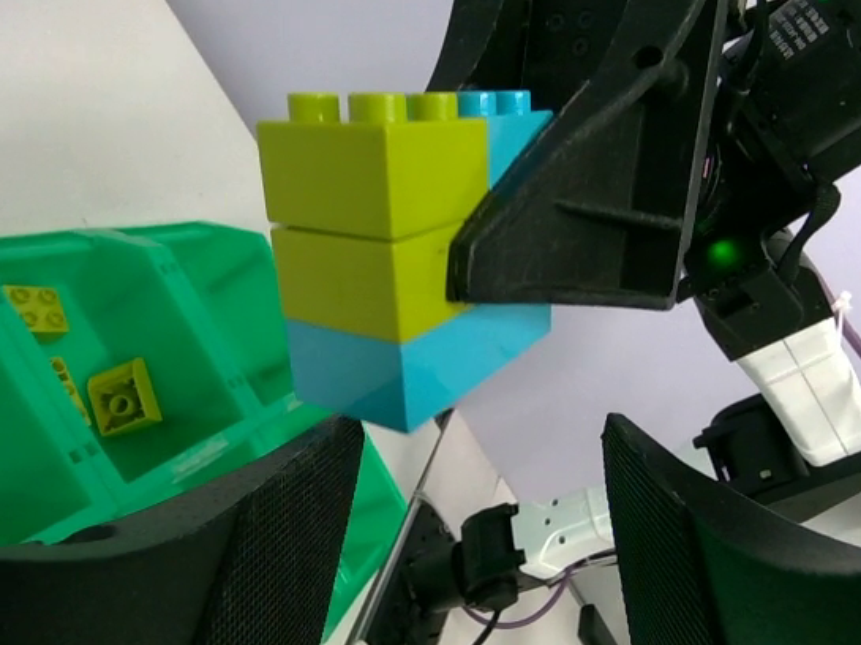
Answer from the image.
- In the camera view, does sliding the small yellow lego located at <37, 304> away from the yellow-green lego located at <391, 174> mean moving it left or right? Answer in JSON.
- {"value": "left"}
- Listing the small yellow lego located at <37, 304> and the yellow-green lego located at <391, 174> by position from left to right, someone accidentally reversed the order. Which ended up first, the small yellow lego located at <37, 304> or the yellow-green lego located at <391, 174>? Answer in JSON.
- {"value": "the yellow-green lego"}
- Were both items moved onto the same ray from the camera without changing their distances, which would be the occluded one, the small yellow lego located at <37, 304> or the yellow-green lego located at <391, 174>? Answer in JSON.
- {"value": "the small yellow lego"}
